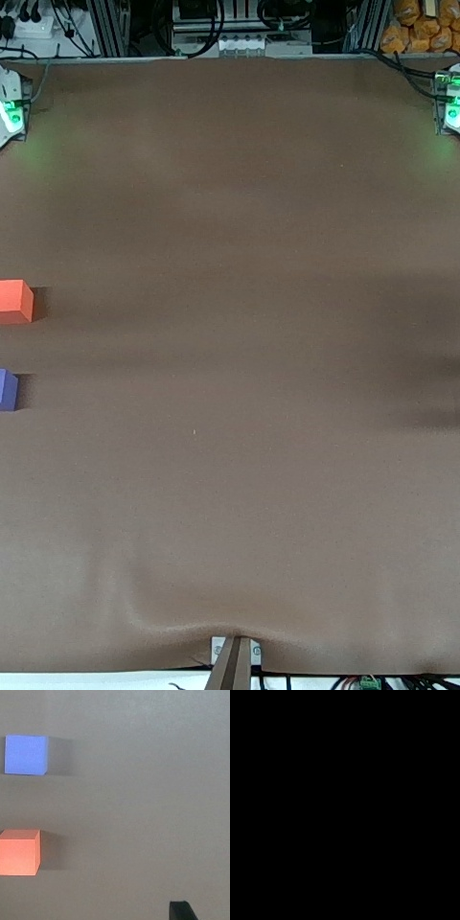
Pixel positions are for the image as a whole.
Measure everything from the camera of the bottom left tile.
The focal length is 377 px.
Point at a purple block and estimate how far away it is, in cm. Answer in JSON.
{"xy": [26, 754], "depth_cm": 57.9}
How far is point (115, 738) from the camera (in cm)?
63.3
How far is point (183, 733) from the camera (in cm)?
63.0
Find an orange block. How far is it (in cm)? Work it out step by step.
Pixel: (17, 852)
Edges: (18, 829), (18, 875)
Size in pixels = 875 - 829 = 46 px
Physical size ≈ 7.6 cm
Distance from the camera = focal length × physical size / size in pixels = 377 × 7.6 / 46 = 62.3 cm
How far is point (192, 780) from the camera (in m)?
0.639
